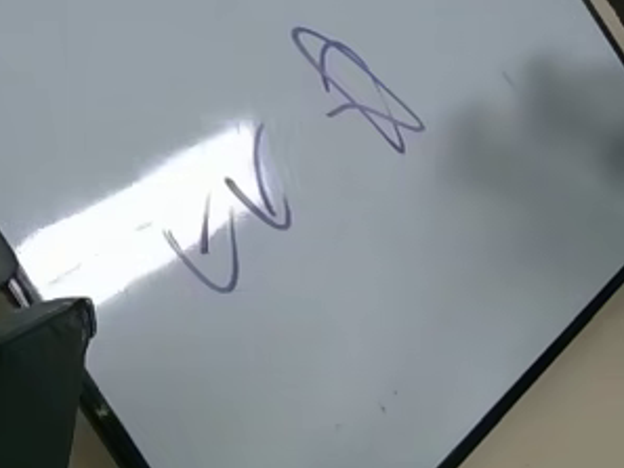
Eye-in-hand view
Depth estimate for the spot at (156, 355), please. ~20.7 centimeters
Depth estimate for the spot at (89, 24), please. ~23.0 centimeters
Depth estimate for the spot at (438, 414), please. ~24.6 centimeters
Depth estimate for the spot at (272, 194), please. ~24.3 centimeters
Depth estimate for the spot at (129, 296), please. ~20.8 centimeters
